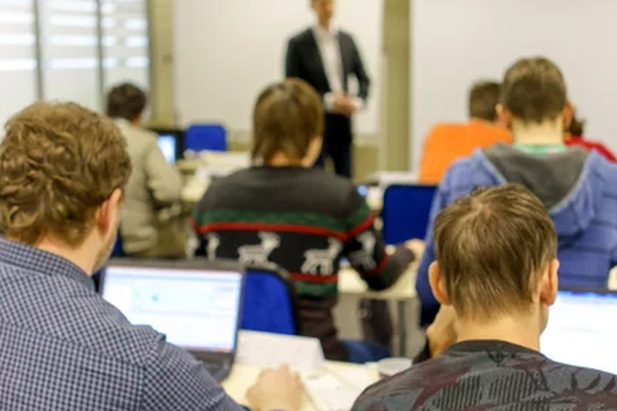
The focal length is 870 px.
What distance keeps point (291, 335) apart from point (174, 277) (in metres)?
0.40

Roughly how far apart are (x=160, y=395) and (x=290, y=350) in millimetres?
950

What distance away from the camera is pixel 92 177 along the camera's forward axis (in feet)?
4.47

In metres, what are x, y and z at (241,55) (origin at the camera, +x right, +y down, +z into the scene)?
(-0.58, -1.30, 7.56)

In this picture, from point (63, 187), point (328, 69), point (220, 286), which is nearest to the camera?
point (63, 187)

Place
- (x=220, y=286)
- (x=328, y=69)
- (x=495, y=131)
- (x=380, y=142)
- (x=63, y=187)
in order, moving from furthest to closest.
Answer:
(x=380, y=142) → (x=328, y=69) → (x=495, y=131) → (x=220, y=286) → (x=63, y=187)

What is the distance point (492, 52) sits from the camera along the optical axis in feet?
21.7

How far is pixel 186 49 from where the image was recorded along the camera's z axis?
772 centimetres

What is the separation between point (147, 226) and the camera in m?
4.33

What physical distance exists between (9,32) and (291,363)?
4.74 m

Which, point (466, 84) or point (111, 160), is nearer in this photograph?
point (111, 160)

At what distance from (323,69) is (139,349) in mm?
4876

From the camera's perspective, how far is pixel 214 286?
207cm

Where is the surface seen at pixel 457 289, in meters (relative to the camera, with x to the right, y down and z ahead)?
(0.21, 0.12, 1.24)

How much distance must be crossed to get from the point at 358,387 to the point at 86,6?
19.3ft

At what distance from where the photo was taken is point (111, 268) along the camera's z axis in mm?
2119

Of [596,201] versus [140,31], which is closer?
[596,201]

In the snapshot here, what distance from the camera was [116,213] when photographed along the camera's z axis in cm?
145

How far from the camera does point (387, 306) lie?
368 cm

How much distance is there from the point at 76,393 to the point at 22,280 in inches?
7.6

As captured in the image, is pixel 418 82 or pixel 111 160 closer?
pixel 111 160

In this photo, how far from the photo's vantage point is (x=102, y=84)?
7.44 meters

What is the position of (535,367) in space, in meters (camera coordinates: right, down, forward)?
(0.30, 0.21, 1.15)
